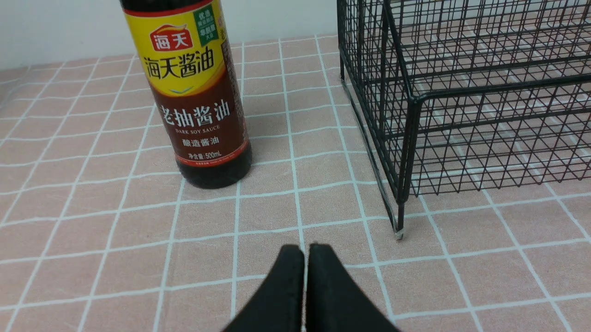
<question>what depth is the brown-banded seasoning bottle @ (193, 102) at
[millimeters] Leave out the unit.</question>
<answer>313</answer>
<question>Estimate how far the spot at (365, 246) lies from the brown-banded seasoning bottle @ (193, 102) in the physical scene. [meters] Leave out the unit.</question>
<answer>0.170</answer>
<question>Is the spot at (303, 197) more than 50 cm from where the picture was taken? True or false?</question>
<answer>False</answer>
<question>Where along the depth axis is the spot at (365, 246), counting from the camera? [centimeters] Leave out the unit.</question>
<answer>31.8</answer>
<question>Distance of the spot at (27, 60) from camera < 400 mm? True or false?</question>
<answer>False</answer>
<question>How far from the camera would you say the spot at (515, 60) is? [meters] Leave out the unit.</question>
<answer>0.495</answer>
